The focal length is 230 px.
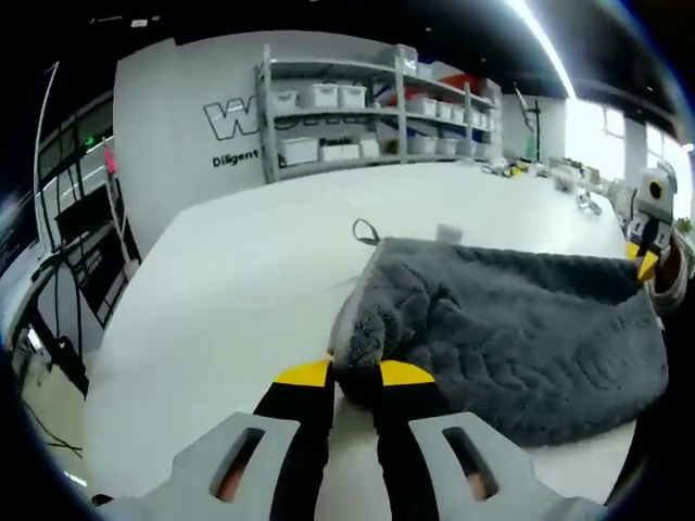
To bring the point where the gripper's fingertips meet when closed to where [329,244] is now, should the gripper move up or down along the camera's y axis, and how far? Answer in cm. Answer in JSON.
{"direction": "up", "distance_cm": 7.2}

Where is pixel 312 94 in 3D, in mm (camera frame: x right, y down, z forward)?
(-392, -1625, 1833)

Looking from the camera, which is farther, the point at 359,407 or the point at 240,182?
the point at 240,182

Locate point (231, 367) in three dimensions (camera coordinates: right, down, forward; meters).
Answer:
(-0.098, 0.089, 0.155)

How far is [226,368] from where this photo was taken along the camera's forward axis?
154 mm

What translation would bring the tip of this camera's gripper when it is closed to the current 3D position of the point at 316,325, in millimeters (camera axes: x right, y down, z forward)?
(-29, 9, 76)

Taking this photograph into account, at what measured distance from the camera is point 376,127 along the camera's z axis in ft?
9.879

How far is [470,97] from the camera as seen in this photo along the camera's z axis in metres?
2.811

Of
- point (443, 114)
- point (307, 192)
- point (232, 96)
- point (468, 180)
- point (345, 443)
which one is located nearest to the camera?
point (345, 443)

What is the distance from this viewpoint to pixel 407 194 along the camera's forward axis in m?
0.592

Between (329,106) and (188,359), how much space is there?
2.434 metres

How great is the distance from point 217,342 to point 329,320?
0.110m

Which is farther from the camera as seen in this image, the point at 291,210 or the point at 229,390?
the point at 291,210

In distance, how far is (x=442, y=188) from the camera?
670mm

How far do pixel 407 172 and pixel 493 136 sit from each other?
15.166ft

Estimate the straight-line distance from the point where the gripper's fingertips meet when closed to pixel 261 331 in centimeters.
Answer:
10.7

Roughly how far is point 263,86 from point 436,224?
2735 millimetres

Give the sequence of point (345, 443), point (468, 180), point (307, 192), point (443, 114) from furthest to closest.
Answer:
point (443, 114), point (468, 180), point (307, 192), point (345, 443)

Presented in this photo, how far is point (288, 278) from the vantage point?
271 millimetres

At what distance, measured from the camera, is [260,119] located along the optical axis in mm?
2252

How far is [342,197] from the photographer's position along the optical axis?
614mm

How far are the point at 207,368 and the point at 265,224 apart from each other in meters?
0.358

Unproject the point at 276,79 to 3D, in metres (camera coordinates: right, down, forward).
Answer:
(-0.917, -2.180, 2.055)

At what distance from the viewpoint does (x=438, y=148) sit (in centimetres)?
319.6

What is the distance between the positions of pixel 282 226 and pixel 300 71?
254.7cm

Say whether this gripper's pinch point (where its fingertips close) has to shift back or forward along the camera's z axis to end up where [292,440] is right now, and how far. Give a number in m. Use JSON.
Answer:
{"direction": "back", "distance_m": 0.073}

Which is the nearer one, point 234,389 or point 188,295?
point 234,389
